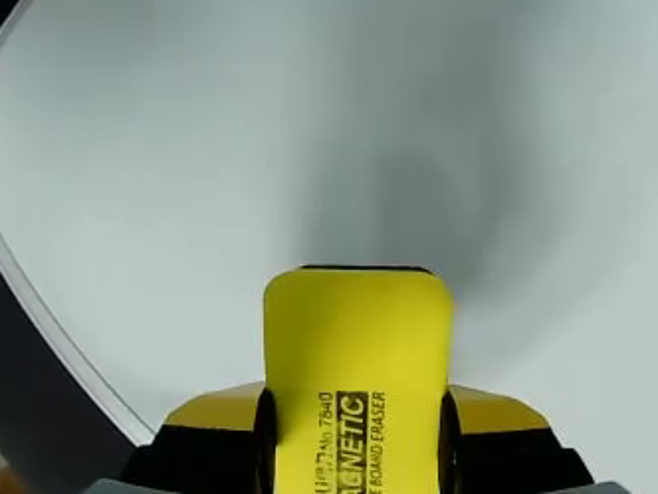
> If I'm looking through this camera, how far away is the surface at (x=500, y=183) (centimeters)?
15.5 centimeters
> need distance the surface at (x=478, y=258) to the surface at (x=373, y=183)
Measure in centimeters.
5.2 centimeters
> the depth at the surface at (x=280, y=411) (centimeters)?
9.8 centimeters
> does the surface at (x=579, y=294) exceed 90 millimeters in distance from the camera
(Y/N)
Y
